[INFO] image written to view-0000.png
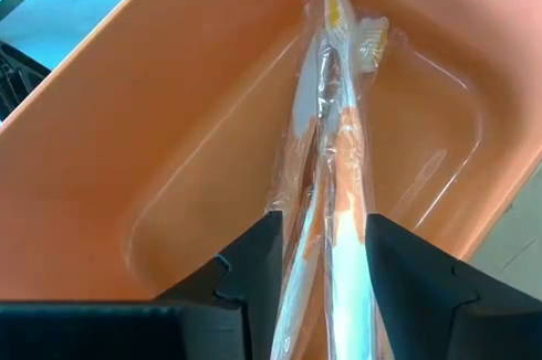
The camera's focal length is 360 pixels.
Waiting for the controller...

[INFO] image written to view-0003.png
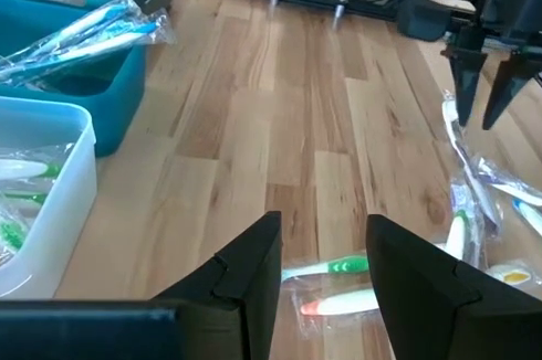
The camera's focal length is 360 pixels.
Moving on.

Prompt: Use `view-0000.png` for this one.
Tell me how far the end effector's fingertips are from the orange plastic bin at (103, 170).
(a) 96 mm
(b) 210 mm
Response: (a)

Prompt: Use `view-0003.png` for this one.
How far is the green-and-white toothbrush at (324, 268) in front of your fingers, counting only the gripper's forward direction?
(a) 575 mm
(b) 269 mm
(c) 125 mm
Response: (c)

